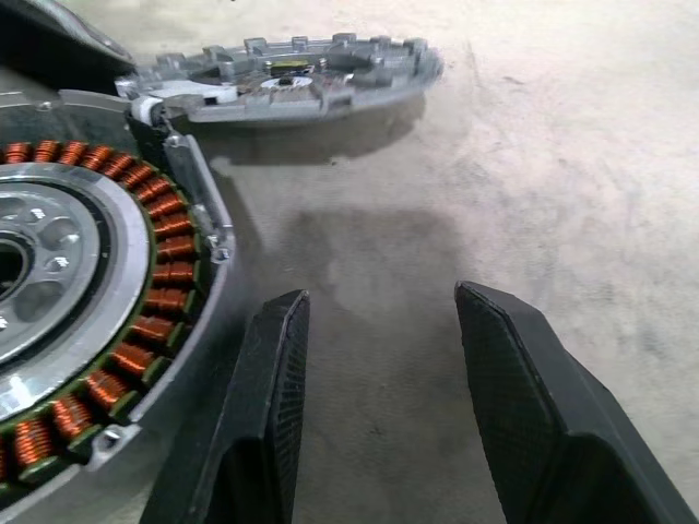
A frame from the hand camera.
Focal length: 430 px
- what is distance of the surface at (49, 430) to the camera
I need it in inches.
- Around 2.7 inches.
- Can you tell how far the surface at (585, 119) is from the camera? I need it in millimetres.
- Close to 153 millimetres.
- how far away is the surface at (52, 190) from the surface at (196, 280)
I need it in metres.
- Roughly 0.039 metres in a straight line.
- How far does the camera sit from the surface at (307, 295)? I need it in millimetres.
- I'd estimate 101 millimetres.
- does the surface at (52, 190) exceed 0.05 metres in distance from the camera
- yep
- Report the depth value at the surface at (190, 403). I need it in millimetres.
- Looks like 73 millimetres.
